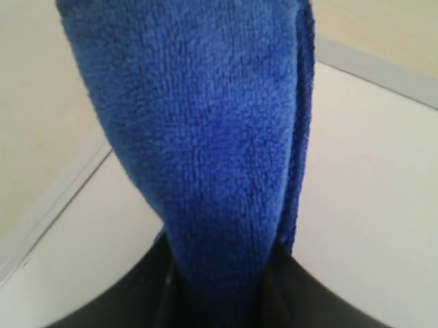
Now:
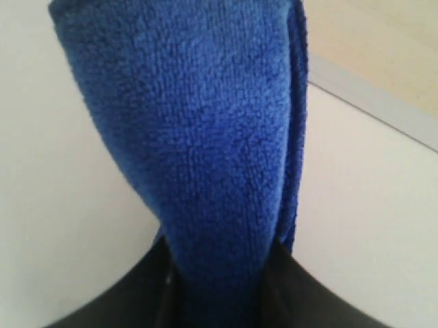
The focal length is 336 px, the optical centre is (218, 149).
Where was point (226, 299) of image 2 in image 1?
moved
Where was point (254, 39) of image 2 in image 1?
moved
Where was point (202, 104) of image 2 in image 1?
moved
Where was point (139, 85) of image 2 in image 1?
moved
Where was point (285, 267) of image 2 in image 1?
on the gripper
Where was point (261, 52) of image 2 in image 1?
moved
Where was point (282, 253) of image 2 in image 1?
on the gripper
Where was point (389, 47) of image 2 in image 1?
out of view
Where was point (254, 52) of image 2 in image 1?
moved
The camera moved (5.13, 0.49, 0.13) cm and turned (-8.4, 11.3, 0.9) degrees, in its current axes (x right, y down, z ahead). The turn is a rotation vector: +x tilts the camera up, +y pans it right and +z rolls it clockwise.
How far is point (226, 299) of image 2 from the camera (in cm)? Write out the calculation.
Same point in image 1: it moved, so can't triangulate
Estimated depth: about 8.7 cm
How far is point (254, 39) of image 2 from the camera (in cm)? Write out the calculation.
Same point in image 1: it moved, so can't triangulate
Estimated depth: about 7.5 cm
